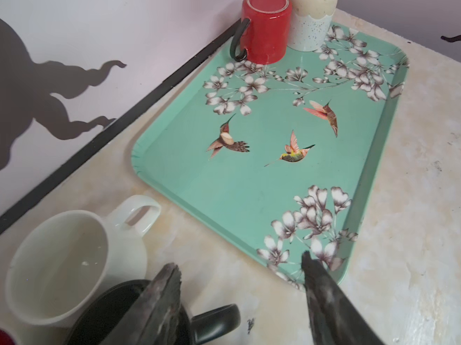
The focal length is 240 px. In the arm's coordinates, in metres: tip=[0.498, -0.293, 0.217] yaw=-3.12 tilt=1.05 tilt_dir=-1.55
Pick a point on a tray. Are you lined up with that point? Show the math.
Tray: pixel (288, 206)
Spot straight below the gripper: (238, 299)
Error right in the picture ≈ 0.067 m
Error up in the picture ≈ 0.097 m
Picture right, in the arm's axes = (cos(yaw), sin(yaw)) = (cos(-3.12), sin(-3.12)) = (-1.000, -0.022)
Picture up, in the arm's axes = (-sin(yaw), cos(yaw)) = (0.022, -1.000)
Move = error right × picture right + error up × picture up = 0.067 × (-1.000, -0.022) + 0.097 × (0.022, -1.000) = (-0.065, -0.098) m
Goal = tip + move = (0.498, -0.293) + (-0.065, -0.098) = (0.433, -0.391) m
Distance to move = √((-0.065)² + (-0.098)²) = 0.118 m
Lined up (within 0.02 m)? 0.118 ≥ 0.02, so no
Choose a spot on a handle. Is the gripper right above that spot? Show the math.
Handle: pixel (215, 323)
Spot straight below the gripper: (238, 299)
Error right in the picture ≈ -0.017 m
Error up in the picture ≈ -0.017 m
Picture right, in the arm's axes = (cos(yaw), sin(yaw)) = (cos(-3.12), sin(-3.12)) = (-1.000, -0.022)
Picture up, in the arm's axes = (-sin(yaw), cos(yaw)) = (0.022, -1.000)
Move = error right × picture right + error up × picture up = -0.017 × (-1.000, -0.022) + (-0.017) × (0.022, -1.000) = (0.017, 0.017) m
Goal = tip + move = (0.498, -0.293) + (0.017, 0.017) = (0.515, -0.276) m
Distance to move = √(0.017² + 0.017²) = 0.024 m
Lined up (within 0.02 m)? 0.024 ≥ 0.02, so no
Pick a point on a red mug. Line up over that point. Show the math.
Red mug: pixel (262, 32)
Spot straight below the gripper: (238, 299)
Error right in the picture ≈ 0.044 m
Error up in the picture ≈ 0.347 m
Picture right, in the arm's axes = (cos(yaw), sin(yaw)) = (cos(-3.12), sin(-3.12)) = (-1.000, -0.022)
Picture up, in the arm's axes = (-sin(yaw), cos(yaw)) = (0.022, -1.000)
Move = error right × picture right + error up × picture up = 0.044 × (-1.000, -0.022) + 0.347 × (0.022, -1.000) = (-0.036, -0.348) m
Goal = tip + move = (0.498, -0.293) + (-0.036, -0.348) = (0.462, -0.641) m
Distance to move = √((-0.036)² + (-0.348)²) = 0.350 m
Lined up to begin with (within 0.02 m)? 0.350 ≥ 0.02, so no
